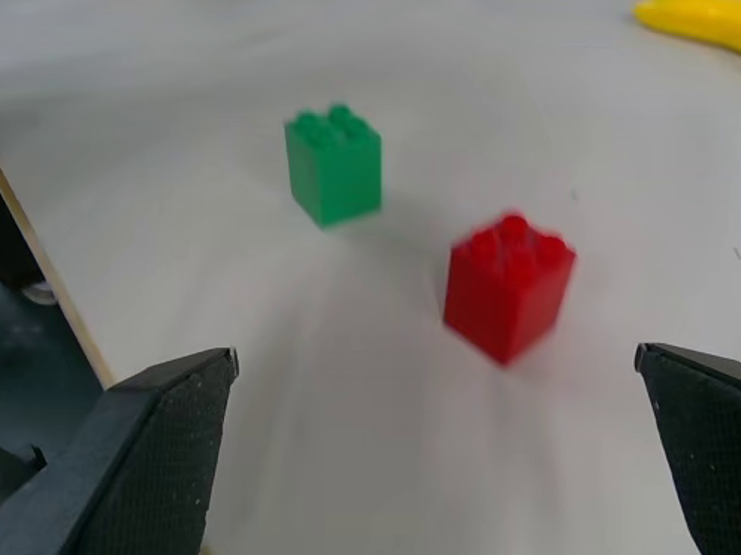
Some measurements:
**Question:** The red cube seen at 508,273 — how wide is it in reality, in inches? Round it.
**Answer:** 2 inches

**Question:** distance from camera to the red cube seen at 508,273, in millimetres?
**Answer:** 192 millimetres

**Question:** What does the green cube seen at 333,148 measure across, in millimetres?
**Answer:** 41 millimetres

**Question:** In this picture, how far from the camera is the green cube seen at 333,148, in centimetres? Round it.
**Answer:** 25 centimetres

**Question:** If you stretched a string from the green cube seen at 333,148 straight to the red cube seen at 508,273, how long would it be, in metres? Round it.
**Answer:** 0.10 metres

